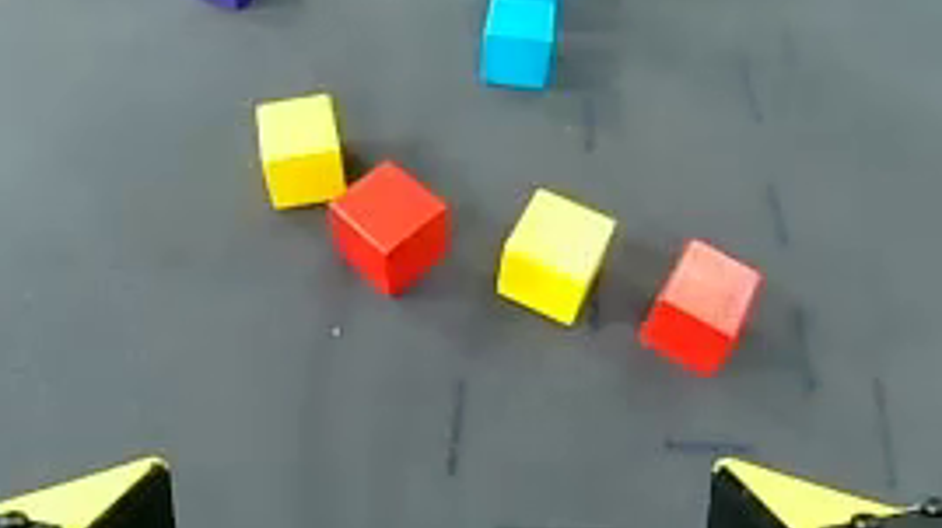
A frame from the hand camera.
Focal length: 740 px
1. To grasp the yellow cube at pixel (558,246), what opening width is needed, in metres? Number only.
0.030
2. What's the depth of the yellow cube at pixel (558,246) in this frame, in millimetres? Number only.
247
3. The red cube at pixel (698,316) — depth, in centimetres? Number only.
23.3
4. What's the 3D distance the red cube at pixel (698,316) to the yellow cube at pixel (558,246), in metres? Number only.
0.053
